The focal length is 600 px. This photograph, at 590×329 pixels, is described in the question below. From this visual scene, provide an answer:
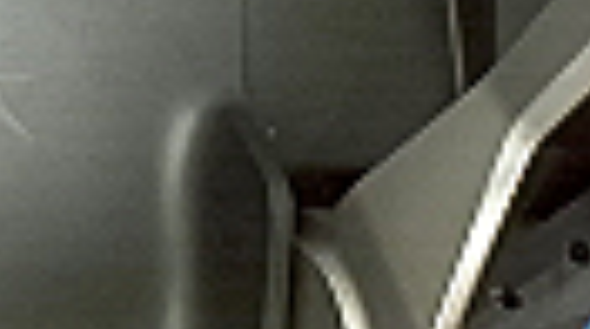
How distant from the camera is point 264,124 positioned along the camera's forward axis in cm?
33.9

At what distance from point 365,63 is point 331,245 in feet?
0.520

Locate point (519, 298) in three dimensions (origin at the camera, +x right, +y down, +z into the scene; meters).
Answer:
(0.079, 0.047, 0.205)

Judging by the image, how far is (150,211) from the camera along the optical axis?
27.4 centimetres

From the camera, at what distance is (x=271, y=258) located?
25.9 centimetres

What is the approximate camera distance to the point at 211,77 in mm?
291

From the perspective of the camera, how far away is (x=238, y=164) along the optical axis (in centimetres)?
27.2

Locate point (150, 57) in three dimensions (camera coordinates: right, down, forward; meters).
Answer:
(-0.065, -0.049, 0.277)

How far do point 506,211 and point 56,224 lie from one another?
0.586ft

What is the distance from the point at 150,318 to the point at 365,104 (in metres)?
0.182

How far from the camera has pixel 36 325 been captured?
251 millimetres

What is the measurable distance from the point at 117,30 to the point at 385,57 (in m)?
0.179

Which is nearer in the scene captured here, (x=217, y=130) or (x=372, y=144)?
(x=217, y=130)

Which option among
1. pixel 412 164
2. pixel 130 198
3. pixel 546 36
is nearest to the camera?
pixel 546 36

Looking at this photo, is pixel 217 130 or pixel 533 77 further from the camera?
pixel 217 130

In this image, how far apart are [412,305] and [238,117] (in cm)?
11.8

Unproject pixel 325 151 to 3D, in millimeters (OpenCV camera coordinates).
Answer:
(18, -8, 356)

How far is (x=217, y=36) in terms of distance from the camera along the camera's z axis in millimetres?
294

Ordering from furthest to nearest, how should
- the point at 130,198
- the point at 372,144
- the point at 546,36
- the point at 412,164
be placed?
the point at 372,144, the point at 130,198, the point at 412,164, the point at 546,36

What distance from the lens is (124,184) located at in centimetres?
26.9

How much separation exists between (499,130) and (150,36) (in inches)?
6.34

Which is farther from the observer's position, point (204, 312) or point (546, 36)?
point (204, 312)

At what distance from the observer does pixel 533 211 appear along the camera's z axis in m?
0.209
